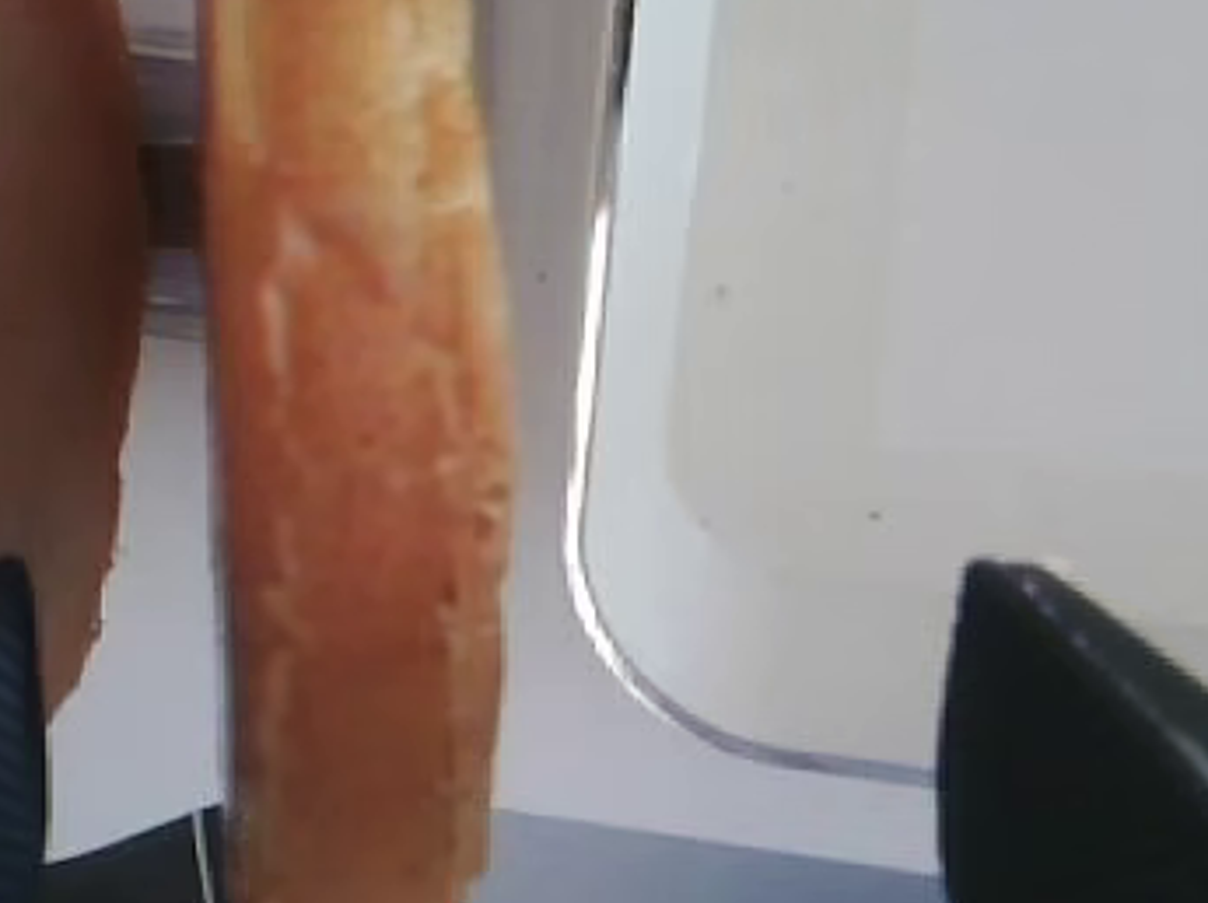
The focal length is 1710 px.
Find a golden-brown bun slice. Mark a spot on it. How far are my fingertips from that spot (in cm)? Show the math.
Where the fingertips would meet: at (491, 629), depth ≈ 12.1 cm
Golden-brown bun slice: at (358, 365), depth ≈ 10.6 cm
Forward = object depth - fingertip depth = 10.6 - 12.1 = -1.5 cm
Right of the fingertips ≈ -0.8 cm
Down from the fingertips ≈ -2.0 cm
Distance = √(forward² + right² + down²) = √((-1.5)² + (-0.8)² + (-2.0)²) = 2.6 cm
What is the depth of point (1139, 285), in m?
0.20
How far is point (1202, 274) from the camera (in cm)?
19.5
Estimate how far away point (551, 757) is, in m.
0.23
